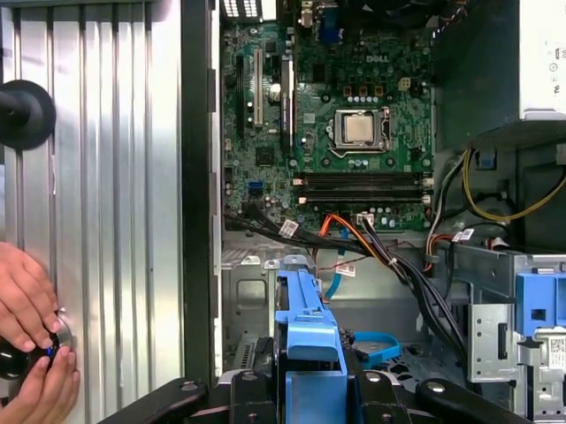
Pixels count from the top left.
What distance is pixel (403, 389) from the camera at?
A. 90 cm
B. 22 cm
C. 11 cm
D. 44 cm
C
Please estimate how far pixel (99, 105) lies from pixel (271, 241).
A. 55 cm
B. 27 cm
B
Let me know the depth of pixel (288, 321).
A. 13 cm
B. 8 cm
A
How far back from the lens is pixel (68, 320)?
A. 43 cm
B. 92 cm
A
Report the point-to-point distance between pixel (122, 320) and pixel (15, 102).
A. 28 cm
B. 16 cm
C. 9 cm
D. 5 cm
A
